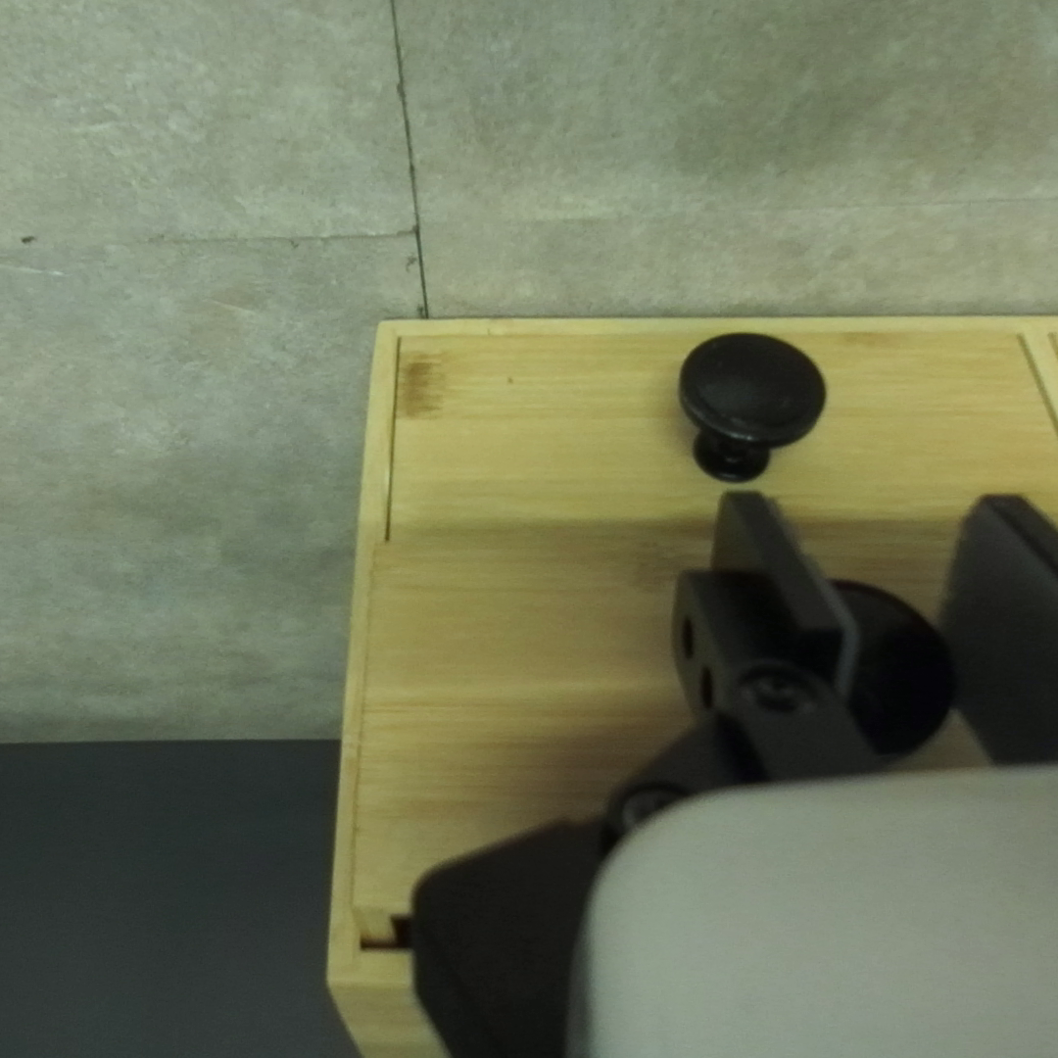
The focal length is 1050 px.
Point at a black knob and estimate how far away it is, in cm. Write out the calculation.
Position in the image: (750, 376)
Edges: (697, 436), (799, 350)
Size in the image = √((799 - 697)² + (436 - 350)²) = 133 px
Real size ≈ 3.0 cm
Distance from the camera = focal length · real size / size in the image = 1050 · 3.0 / 133 = 23.7 cm
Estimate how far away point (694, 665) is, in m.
0.146
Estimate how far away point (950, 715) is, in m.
0.171
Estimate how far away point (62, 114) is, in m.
0.226
